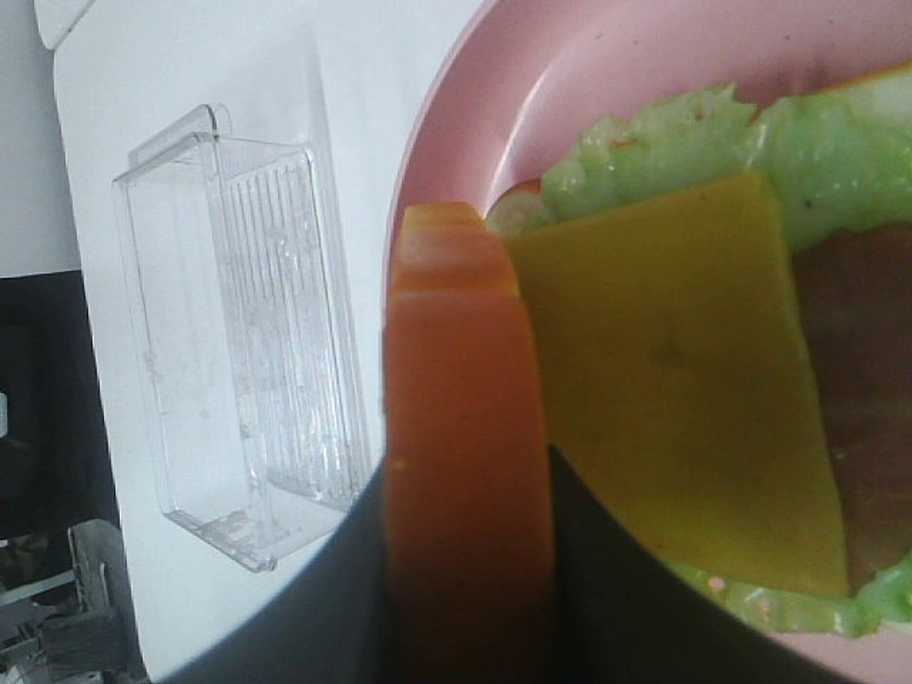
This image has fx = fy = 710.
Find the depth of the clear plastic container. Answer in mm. About 393 mm.
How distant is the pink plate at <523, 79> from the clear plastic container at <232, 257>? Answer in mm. About 244 mm.
